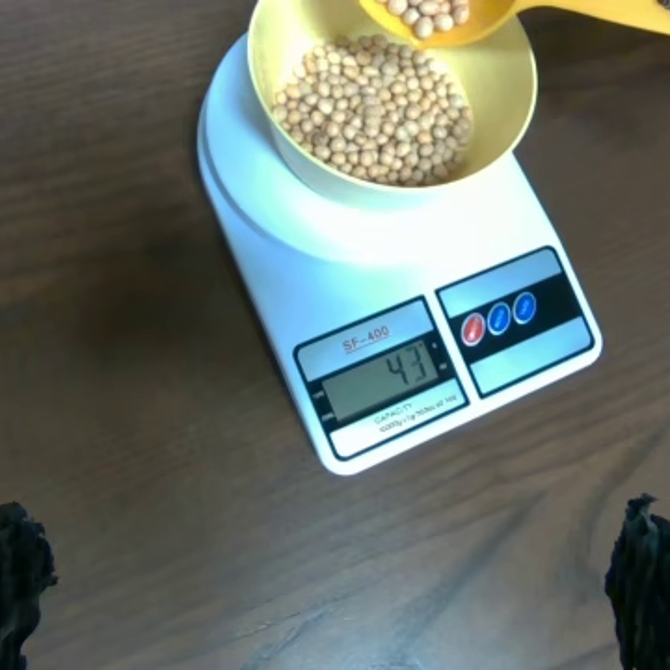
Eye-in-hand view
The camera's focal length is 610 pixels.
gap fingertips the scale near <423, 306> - 19.7 cm.
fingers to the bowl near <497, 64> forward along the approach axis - 22.2 cm.
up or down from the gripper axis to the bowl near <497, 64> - Up.
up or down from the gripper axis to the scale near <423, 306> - Down.
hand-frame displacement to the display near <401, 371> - Right by 3.0 cm, down by 6.5 cm and forward by 17.1 cm.
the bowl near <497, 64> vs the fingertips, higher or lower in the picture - Higher.
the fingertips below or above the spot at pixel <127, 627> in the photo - Above.
